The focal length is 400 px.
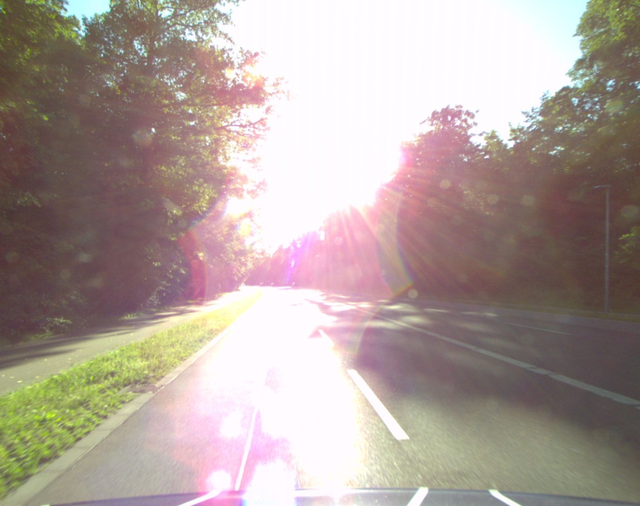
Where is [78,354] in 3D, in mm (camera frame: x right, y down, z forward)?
(-5972, 2495, 9286)

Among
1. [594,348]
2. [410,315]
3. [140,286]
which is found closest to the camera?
[594,348]

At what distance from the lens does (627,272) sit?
22016 mm

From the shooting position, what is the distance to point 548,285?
28388 millimetres

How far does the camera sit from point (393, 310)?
20.4m

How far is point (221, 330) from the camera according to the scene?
13.8 metres

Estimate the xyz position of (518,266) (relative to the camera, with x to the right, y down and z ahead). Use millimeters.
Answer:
(13871, 1092, 29954)

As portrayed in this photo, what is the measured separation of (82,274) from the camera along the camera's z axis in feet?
54.6

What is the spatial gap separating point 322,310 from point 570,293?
1394 cm

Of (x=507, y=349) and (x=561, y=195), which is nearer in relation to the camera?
(x=507, y=349)

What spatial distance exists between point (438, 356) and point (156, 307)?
1825 cm

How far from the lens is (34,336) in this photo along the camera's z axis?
11.5m

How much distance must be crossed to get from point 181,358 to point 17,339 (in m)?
5.45

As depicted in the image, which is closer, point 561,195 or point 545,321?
point 545,321

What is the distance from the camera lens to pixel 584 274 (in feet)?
83.1

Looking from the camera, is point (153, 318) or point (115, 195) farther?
point (153, 318)

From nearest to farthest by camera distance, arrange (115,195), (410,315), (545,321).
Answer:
(545,321) < (115,195) < (410,315)

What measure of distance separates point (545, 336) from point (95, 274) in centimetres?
1670

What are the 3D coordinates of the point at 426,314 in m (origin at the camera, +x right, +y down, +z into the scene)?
(4.64, 2.80, 18.27)

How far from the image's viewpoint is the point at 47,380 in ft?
22.1

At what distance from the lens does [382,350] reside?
9.55 meters

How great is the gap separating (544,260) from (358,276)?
47412 mm

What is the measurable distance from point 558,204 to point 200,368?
1536 inches
